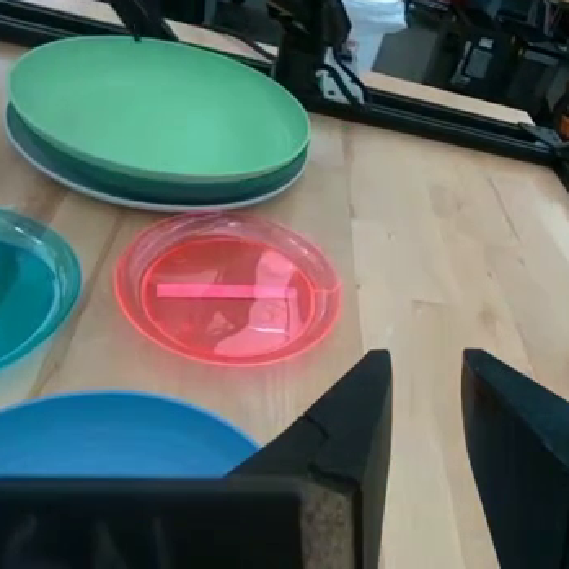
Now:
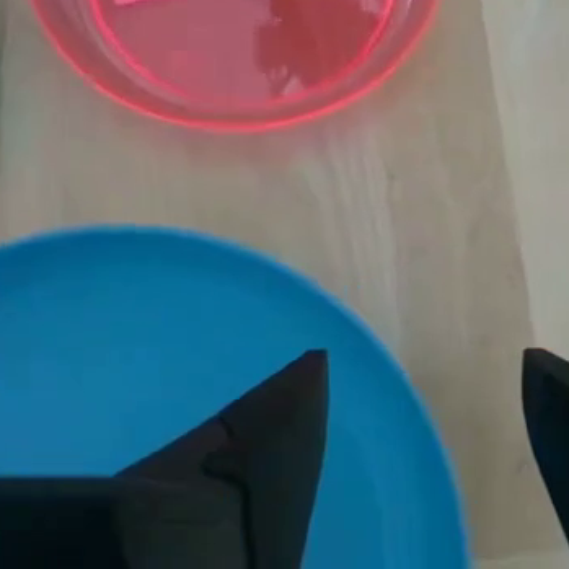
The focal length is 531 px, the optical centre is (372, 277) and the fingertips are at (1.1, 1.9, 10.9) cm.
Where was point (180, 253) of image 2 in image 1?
[171, 413]
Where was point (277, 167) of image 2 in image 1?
[234, 389]
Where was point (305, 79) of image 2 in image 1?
[255, 346]
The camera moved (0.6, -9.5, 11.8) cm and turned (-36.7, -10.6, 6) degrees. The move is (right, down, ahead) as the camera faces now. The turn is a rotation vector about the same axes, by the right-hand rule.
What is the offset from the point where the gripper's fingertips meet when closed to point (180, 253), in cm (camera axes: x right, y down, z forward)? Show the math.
Same point in image 1: (171, 413)
Lens distortion: small
With the camera's turn undone = (171, 413) rotated by (36.7, 10.6, -6) degrees = (271, 76)
Shift in y = 76 - 253 = -177 px
Pixels from centre = 76 - 277 = -201 px
Depth = (focal length * move down - pixels from centre * move ahead) / shift = (531 * (-9.5) - (-201) * 11.8) / (-177) = (-5044.5 - (-2371.8)) / (-177) = -2672.7 / (-177) = 15.1 cm
Right of the camera = (x - centre x) * depth / focal length = (180 - 372) * 15.1 / 531 = -5.5 cm
Down from the camera = (y - centre y) * depth / focal length = (253 - 277) * 15.1 / 531 = -0.7 cm
Offset = (right, down, depth) - fingertips = (-5.5, -0.7, 15.1) - (1.1, 1.9, 10.9) = (-6.6, -2.6, 4.2) cm
Between the fingers? no
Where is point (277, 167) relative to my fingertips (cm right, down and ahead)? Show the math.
Same point in image 1: (234, 389)
Lens distortion: small
With the camera's turn undone = (234, 389) rotated by (36.7, 10.6, -6) degrees = (326, 43)
Shift in y = 43 - 167 = -124 px
Pixels from centre = 43 - 277 = -234 px
Depth = (focal length * move down - pixels from centre * move ahead) / shift = (531 * (-9.5) - (-234) * 11.8) / (-124) = (-5044.5 - (-2761.2)) / (-124) = -2283.3 / (-124) = 18.4 cm
Right of the camera = (x - centre x) * depth / focal length = (277 - 372) * 18.4 / 531 = -3.3 cm
Down from the camera = (y - centre y) * depth / focal length = (167 - 277) * 18.4 / 531 = -3.8 cm
Offset = (right, down, depth) - fingertips = (-3.3, -3.8, 18.4) - (1.1, 1.9, 10.9) = (-4.4, -5.7, 7.5) cm
Between the fingers? no
